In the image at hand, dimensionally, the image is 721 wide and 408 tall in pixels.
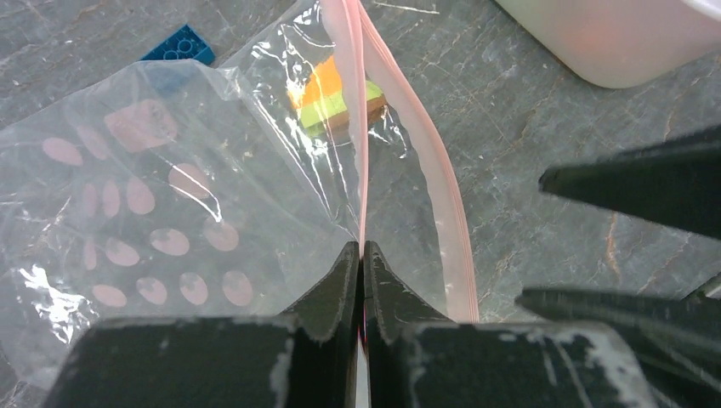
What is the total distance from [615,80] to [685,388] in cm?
32.2

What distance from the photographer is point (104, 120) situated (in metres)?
0.330

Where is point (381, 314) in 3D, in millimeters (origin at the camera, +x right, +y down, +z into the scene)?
(3, 24, 79)

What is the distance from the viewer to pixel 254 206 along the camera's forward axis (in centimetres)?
32.5

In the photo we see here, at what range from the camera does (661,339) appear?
4.19 inches

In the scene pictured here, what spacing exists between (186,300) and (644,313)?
0.316 meters

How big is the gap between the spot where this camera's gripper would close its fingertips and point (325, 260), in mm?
182

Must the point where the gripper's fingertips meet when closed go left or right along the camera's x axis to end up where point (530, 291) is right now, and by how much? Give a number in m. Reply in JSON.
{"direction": "right", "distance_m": 0.060}

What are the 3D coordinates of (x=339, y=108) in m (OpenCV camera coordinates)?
(-0.025, -0.089, 0.339)

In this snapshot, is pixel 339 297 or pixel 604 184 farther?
pixel 604 184

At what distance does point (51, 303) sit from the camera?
0.300m

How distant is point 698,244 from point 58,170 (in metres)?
0.605

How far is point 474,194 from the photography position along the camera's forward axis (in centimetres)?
35.2

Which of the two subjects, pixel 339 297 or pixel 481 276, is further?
pixel 481 276

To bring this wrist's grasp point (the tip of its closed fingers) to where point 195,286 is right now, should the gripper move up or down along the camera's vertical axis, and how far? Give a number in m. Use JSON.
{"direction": "down", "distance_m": 0.051}

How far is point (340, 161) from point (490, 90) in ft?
0.554

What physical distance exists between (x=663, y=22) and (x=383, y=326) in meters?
0.315

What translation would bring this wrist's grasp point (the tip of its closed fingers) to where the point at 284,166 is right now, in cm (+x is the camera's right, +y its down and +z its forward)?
(-7.3, -5.4, 18.6)

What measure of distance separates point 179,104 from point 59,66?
0.404 ft

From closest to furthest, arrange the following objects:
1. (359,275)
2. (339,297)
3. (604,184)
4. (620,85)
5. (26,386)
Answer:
(339,297), (359,275), (604,184), (26,386), (620,85)

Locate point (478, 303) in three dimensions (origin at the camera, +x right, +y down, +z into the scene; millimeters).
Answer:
(102, 90, 336)

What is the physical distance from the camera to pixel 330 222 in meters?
0.330

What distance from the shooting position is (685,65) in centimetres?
39.0

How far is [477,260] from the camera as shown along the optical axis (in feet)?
1.122

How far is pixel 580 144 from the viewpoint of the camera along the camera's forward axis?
14.45 inches

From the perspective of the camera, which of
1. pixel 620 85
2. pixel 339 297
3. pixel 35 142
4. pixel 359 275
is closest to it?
pixel 339 297

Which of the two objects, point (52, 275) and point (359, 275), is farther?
point (52, 275)
